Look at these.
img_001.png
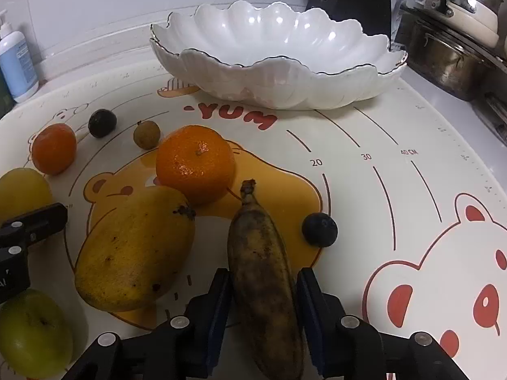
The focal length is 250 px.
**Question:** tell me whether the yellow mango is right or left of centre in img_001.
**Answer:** left

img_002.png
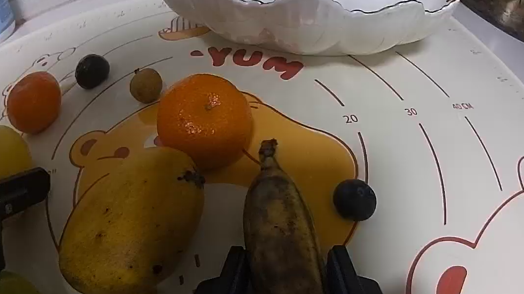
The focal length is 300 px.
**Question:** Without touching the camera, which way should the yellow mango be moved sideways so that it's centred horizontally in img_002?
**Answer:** right

